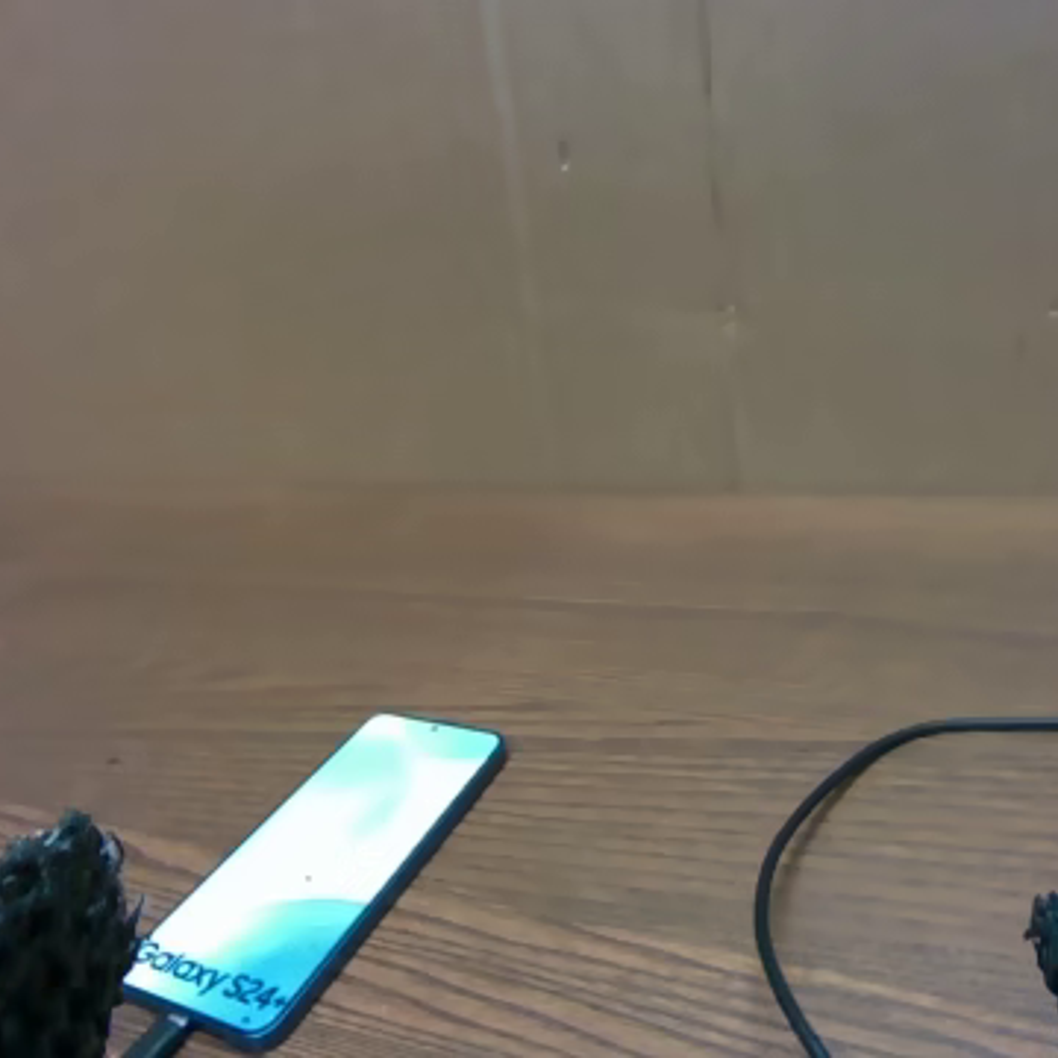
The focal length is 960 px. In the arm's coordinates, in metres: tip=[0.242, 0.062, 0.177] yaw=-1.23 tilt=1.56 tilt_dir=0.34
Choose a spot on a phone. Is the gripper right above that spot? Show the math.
Phone: pixel (254, 941)
Spot straight below the gripper: below the picture
Offset right in the picture: about -0.149 m
Offset up in the picture: about 0.167 m
Picture right, in the arm's axes = (cos(yaw), sin(yaw)) = (cos(-1.23), sin(-1.23)) = (0.334, -0.942)
Picture up, in the arm's axes = (-sin(yaw), cos(yaw)) = (0.942, 0.334)
Move = offset right * picture right + offset up * picture up = -0.149 * (0.334, -0.942) + 0.167 * (0.942, 0.334) = (0.108, 0.196) m
Target = tip + move = (0.242, 0.062) + (0.108, 0.196) = (0.350, 0.258) m
Length of the move = sqrt(0.108^2 + 0.196^2) = 0.224 m
Lined up (within 0.02 m)? 0.224 >= 0.02, so no
